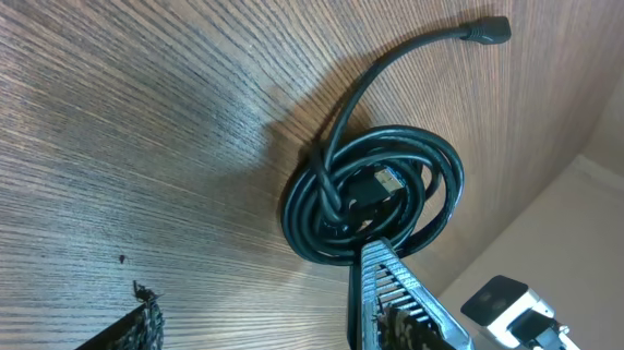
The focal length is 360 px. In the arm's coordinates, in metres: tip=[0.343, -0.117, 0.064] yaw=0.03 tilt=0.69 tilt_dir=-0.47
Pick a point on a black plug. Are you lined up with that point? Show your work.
Black plug: pixel (489, 28)
Going straight down, the gripper lands at: (158, 167)
Gap right in the image ≈ 0.209 m
Gap up in the image ≈ 0.018 m
Image right, in the arm's axes = (cos(yaw), sin(yaw)) = (cos(0.03), sin(0.03)) = (1.000, 0.030)
Image up, in the arm's axes = (-sin(yaw), cos(yaw)) = (-0.030, 1.000)
Move = gap right × image right + gap up × image up = 0.209 × (1.000, 0.030) + 0.018 × (-0.030, 1.000) = (0.208, 0.024) m
Target = tip + move = (0.343, -0.117) + (0.208, 0.024) = (0.551, -0.093) m
Length of the move = √(0.208² + 0.024²) = 0.209 m
Lined up (within 0.02 m)? 0.209 ≥ 0.02, so no
